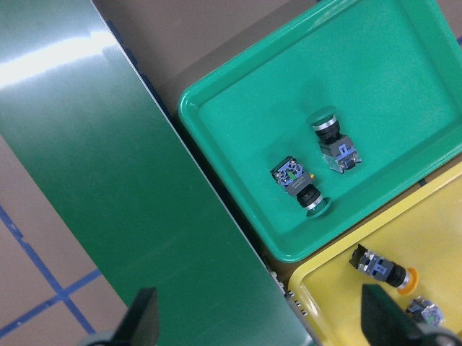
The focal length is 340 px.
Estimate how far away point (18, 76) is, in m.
0.355
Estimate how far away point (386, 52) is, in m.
0.441
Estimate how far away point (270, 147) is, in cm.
44.8
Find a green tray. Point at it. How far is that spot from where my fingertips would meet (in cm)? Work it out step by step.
Where the fingertips would meet: at (257, 293), depth ≈ 16.0 cm
Green tray: at (380, 60), depth ≈ 44.2 cm
Forward = object depth − fingertip depth = 44.2 − 16.0 = 28.2 cm
Right of the fingertips ≈ 18.4 cm
Down from the fingertips ≈ -20.6 cm
Straight-line distance = √(forward² + right² + down²) = √(28.2² + 18.4² + (-20.6)²) = 39.5 cm
